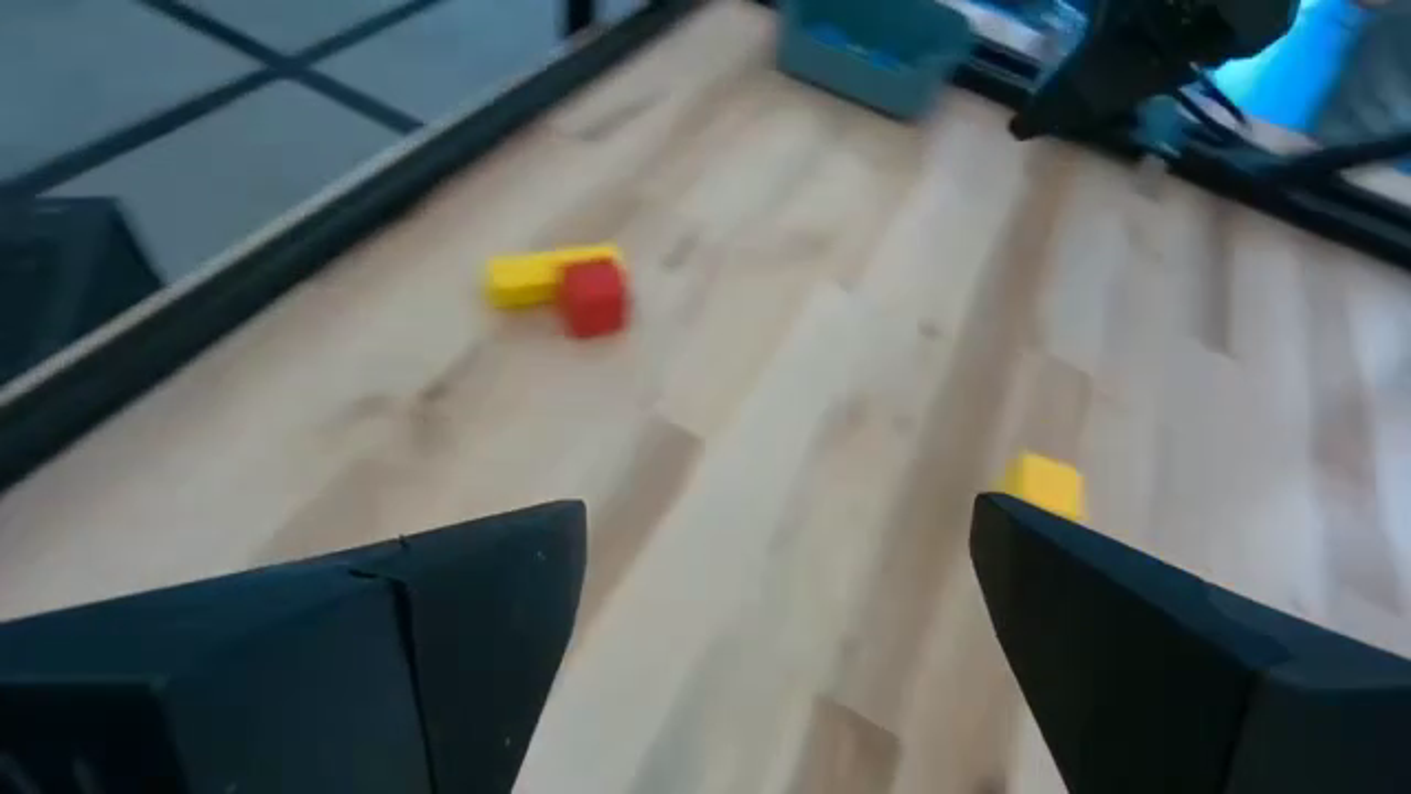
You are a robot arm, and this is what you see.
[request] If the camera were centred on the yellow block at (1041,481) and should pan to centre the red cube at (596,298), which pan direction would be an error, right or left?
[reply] right
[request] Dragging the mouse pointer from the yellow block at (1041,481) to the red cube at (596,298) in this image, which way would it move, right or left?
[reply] left
